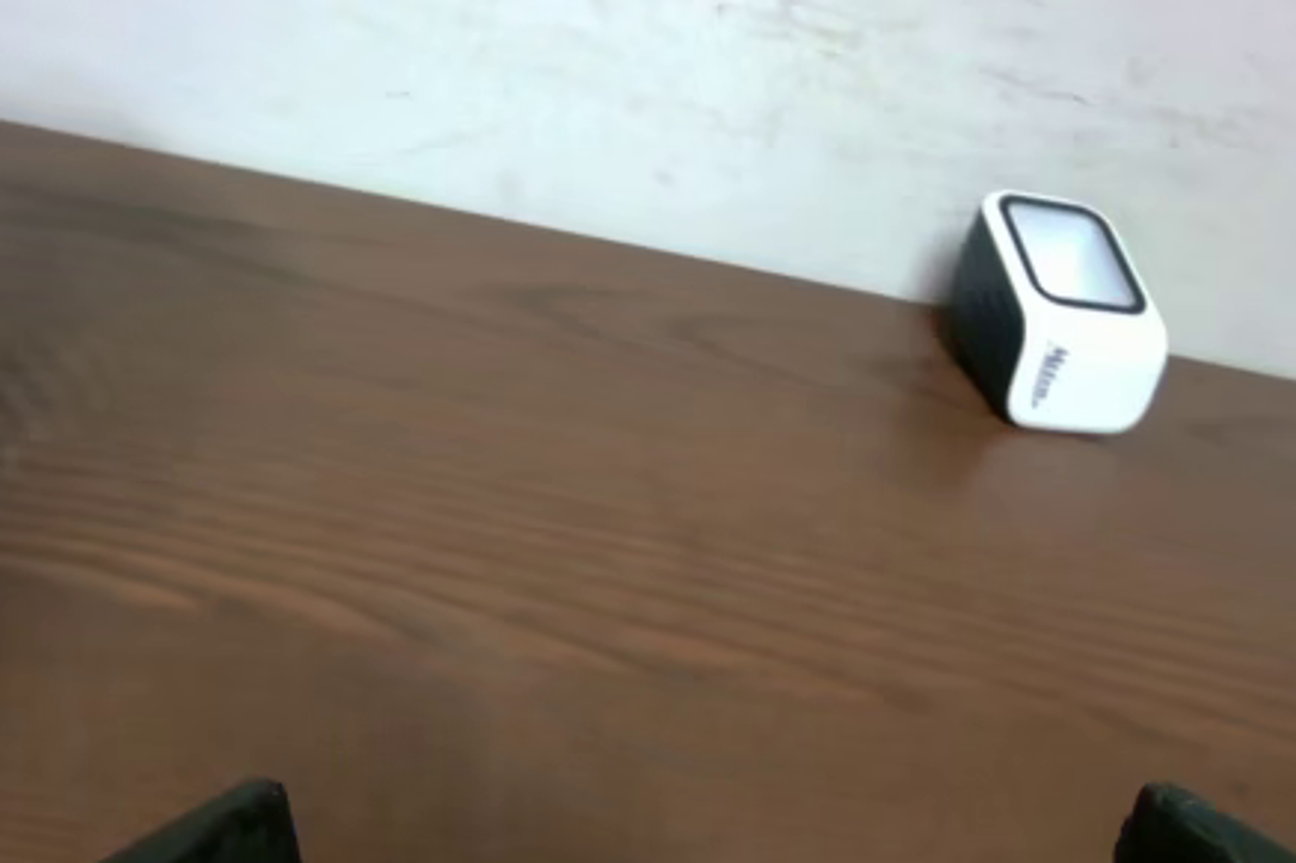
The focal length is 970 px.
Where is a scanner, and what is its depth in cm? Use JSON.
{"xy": [1069, 312], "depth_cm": 47.5}
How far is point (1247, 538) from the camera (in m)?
0.464
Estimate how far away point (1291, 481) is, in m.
0.525
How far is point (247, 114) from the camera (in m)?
0.543
